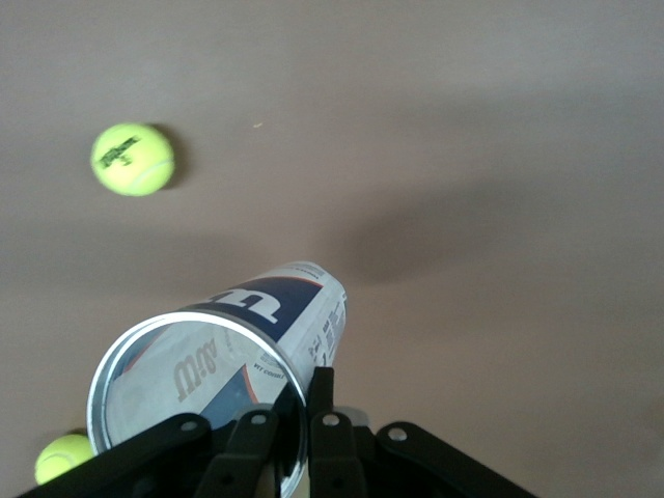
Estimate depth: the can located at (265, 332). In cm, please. It's about 14 cm away.
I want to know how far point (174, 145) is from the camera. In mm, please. I'd estimate 420 mm.
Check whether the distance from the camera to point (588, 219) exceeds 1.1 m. no
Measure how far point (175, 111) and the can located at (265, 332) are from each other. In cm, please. Best guess: 34 cm.
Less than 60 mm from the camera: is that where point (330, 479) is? no
